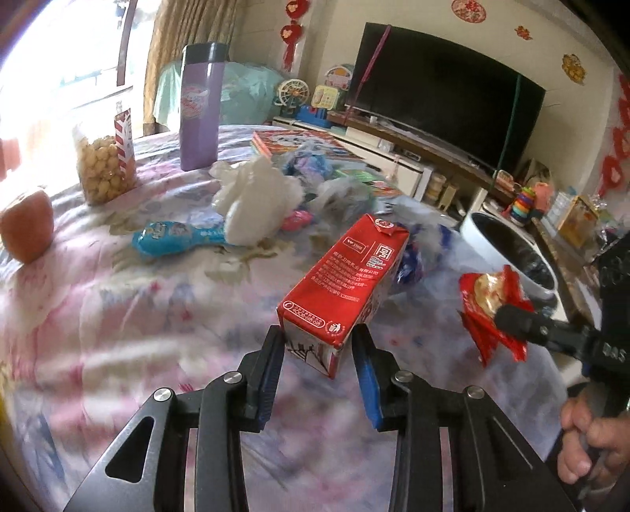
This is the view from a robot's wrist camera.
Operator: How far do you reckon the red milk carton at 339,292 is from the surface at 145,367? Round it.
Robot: around 12 centimetres
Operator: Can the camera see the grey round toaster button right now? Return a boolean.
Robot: false
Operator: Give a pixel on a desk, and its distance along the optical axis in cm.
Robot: 118,315, 13 centimetres
